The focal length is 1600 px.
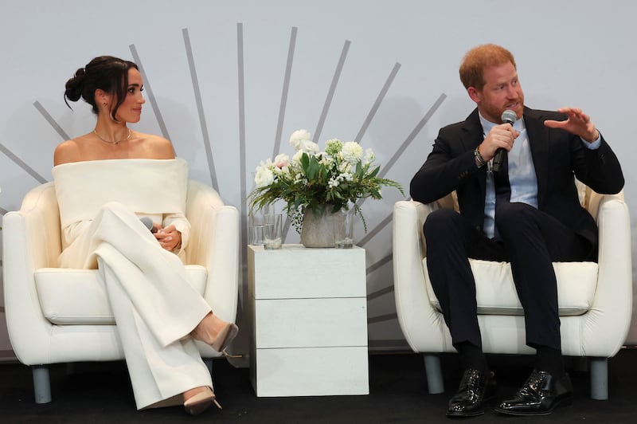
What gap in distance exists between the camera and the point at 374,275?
7.11 meters

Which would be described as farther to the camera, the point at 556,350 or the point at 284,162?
the point at 284,162

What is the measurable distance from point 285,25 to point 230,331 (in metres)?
2.42

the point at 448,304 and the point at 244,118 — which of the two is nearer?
the point at 448,304

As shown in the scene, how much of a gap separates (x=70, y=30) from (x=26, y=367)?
1.47 m

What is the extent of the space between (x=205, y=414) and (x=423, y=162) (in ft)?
8.18

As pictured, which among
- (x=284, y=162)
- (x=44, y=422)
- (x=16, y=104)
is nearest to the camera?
(x=44, y=422)

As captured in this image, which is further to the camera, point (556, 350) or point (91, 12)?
point (91, 12)

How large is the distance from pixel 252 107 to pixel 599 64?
160 cm

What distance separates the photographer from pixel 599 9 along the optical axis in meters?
7.32

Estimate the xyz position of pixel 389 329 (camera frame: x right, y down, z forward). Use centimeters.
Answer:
(32, 52, 709)

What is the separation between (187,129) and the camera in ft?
23.1

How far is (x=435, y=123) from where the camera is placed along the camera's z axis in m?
7.18

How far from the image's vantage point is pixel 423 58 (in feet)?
23.6

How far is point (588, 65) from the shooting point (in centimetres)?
729

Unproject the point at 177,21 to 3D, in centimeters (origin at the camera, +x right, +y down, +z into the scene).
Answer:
(-62, -83, 701)

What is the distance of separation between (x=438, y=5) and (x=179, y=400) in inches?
111

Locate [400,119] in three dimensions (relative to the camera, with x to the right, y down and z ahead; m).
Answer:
(0.37, -0.41, 7.16)

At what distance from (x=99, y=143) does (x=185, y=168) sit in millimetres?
362

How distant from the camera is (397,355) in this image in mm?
6930

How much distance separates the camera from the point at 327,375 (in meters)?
5.36

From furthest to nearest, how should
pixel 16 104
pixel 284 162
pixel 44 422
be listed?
pixel 16 104, pixel 284 162, pixel 44 422

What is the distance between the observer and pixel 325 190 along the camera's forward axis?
554 cm
